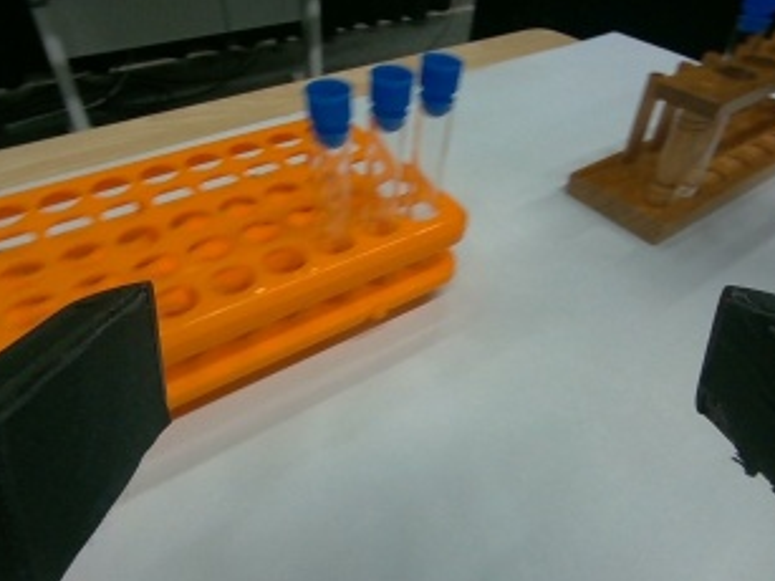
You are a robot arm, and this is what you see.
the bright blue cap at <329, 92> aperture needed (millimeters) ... 13
